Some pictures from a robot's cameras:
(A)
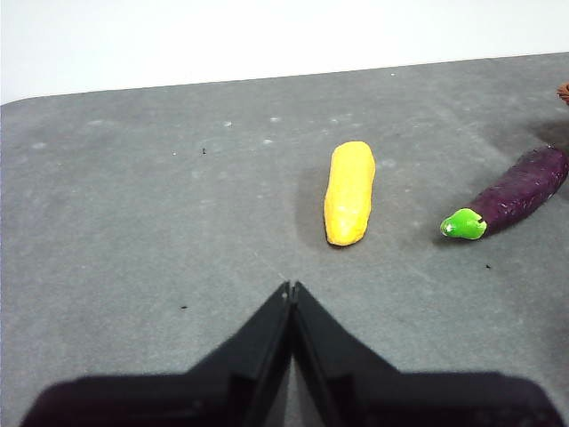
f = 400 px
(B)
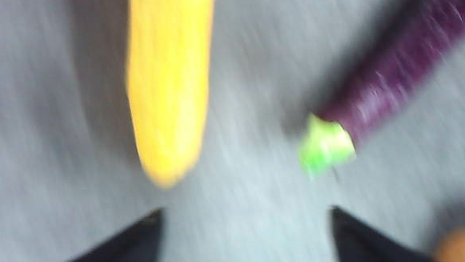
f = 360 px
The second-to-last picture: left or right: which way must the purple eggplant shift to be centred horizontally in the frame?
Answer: left
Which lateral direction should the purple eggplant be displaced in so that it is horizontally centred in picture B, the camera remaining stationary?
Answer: left
